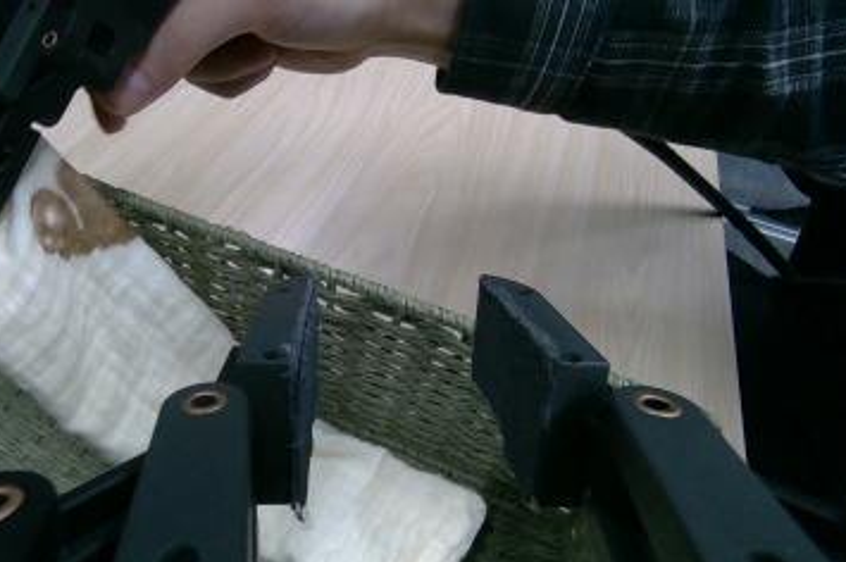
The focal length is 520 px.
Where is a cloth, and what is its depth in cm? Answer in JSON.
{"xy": [725, 77], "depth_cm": 21.8}
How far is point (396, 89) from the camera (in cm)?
50.8
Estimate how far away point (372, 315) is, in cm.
20.6
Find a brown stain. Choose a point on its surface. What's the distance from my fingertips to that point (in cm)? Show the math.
Where the fingertips would meet: at (396, 320), depth: about 11.4 cm
Brown stain: at (70, 236), depth: about 18.5 cm
Forward = object depth - fingertip depth = 18.5 - 11.4 = 7.1 cm
Right of the fingertips: about -11.1 cm
Down from the fingertips: about -2.5 cm
Total distance = sqrt(forward^2 + right^2 + down^2) = sqrt(7.1^2 + (-11.1)^2 + (-2.5)^2) = 13.4 cm
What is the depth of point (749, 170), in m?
1.461
